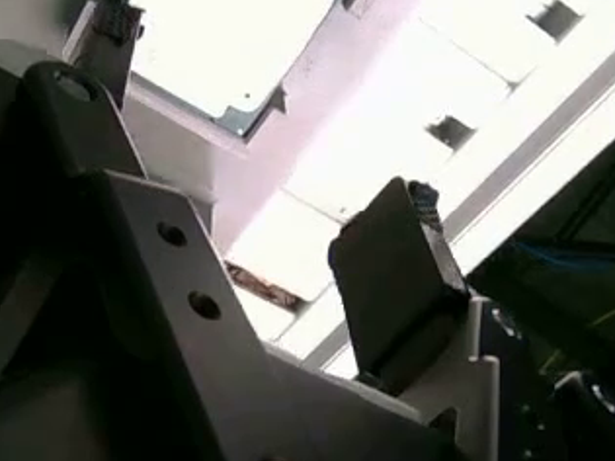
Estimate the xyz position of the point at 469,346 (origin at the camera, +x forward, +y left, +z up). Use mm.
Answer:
(117, -23, -17)

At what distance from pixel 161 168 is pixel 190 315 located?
16.1 centimetres

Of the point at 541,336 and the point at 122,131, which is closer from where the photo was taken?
the point at 122,131

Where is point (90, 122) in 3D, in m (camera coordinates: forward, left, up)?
(0.106, 0.030, 0.015)

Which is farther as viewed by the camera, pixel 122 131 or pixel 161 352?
pixel 122 131

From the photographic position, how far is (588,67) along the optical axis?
0.232 meters

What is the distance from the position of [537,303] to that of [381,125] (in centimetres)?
120.7

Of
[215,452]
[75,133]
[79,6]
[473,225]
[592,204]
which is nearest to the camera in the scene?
[215,452]

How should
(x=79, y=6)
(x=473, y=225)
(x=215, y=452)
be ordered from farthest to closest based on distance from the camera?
(x=473, y=225), (x=79, y=6), (x=215, y=452)

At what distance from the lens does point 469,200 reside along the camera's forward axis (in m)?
0.255

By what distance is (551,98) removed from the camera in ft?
0.776

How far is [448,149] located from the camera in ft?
0.801

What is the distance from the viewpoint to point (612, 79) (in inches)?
9.23

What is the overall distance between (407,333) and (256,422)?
0.063 metres

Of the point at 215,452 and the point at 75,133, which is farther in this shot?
the point at 75,133

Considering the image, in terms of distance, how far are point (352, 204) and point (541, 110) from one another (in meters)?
0.061

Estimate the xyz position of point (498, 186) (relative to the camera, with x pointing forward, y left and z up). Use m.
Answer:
(0.253, -0.058, 0.013)

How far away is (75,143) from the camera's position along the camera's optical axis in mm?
99

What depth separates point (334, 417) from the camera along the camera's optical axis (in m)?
0.092

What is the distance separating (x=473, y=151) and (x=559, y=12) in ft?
0.145

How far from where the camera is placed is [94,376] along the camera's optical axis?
7.7 centimetres

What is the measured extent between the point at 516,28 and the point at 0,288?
16.5 centimetres

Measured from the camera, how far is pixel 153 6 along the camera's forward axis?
0.193m
